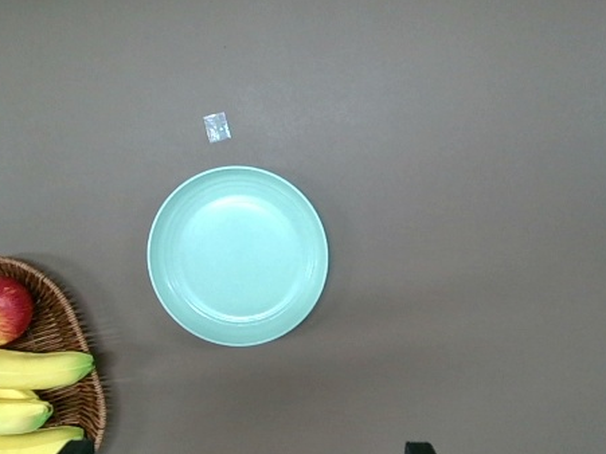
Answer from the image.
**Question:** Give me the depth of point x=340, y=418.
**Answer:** 600 mm.

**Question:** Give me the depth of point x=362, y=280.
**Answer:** 591 mm.

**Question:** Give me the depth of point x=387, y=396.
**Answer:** 600 mm.

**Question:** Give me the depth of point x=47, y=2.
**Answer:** 567 mm.

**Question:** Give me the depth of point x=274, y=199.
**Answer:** 578 mm.

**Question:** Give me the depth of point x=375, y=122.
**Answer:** 581 mm.

